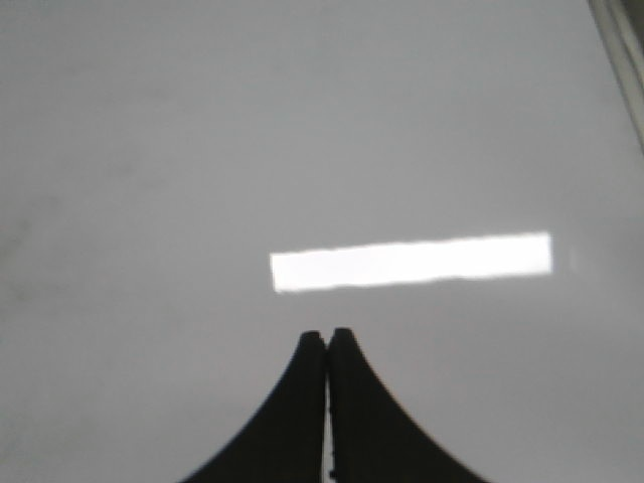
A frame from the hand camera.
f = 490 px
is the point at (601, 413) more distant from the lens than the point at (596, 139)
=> Nope
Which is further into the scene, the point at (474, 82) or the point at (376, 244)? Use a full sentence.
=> In this photo, of the point at (474, 82) and the point at (376, 244), the more distant one is the point at (474, 82).
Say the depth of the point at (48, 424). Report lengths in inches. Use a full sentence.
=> From the lens, the point at (48, 424) is about 9.5 inches away.
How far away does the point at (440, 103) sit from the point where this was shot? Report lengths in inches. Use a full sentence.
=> Measured from the camera, the point at (440, 103) is 12.3 inches away.
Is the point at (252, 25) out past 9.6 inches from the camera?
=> Yep
